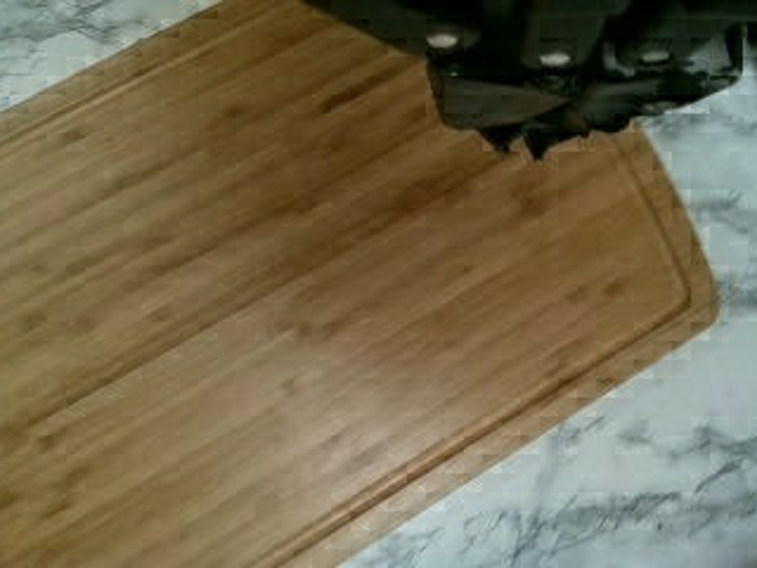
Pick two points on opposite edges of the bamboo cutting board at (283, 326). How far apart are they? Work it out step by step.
Real size ≈ 29.7 cm
Edge pixels: (142, 43), (386, 532)
Apparent size = sqrt((386 - 142)^2 + (532 - 43)^2) = 546 px
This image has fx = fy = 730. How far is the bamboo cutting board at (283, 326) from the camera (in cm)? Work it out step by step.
Distance = focal length * real size / apparent size = 730 * 29.7 / 546 = 39.7 cm
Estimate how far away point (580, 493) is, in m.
0.39
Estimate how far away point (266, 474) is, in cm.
36.9
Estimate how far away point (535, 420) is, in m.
0.39
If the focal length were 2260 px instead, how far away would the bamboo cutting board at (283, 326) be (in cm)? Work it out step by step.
Distance = focal length * real size / apparent size = 2260 * 29.7 / 546 = 122.9 cm
